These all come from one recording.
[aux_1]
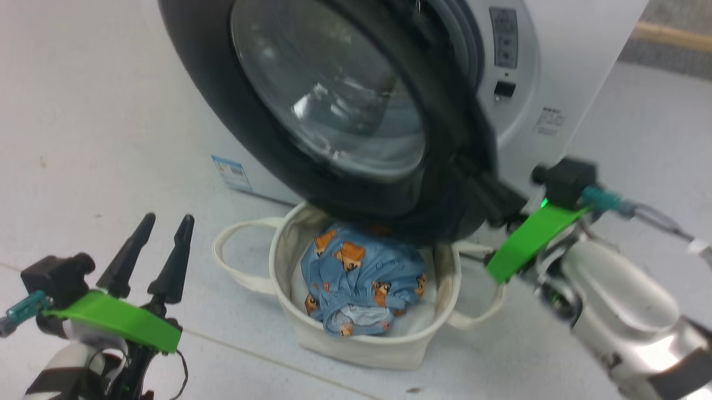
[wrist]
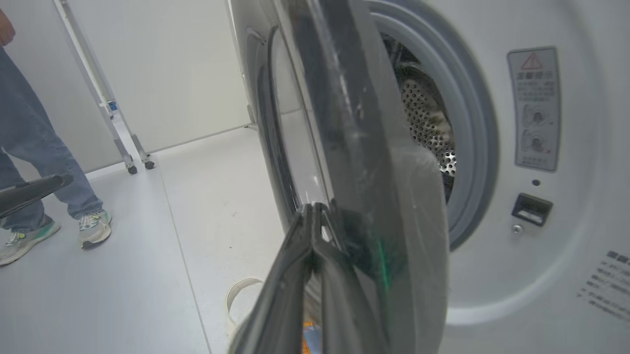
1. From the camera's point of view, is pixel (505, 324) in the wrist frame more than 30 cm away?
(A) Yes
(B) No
(B)
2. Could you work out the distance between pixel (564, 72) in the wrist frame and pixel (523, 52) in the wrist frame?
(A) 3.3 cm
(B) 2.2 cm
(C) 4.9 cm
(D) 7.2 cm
(B)
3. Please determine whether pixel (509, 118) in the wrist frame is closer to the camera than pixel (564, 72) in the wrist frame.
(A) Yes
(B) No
(B)
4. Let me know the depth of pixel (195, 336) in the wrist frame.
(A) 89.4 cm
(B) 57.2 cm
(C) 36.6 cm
(B)
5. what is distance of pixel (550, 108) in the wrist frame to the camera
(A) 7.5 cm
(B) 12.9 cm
(B)
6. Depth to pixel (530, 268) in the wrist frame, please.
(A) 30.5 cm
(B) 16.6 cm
(B)
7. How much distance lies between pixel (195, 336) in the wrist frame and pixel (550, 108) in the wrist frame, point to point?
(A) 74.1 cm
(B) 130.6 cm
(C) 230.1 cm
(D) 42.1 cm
(A)
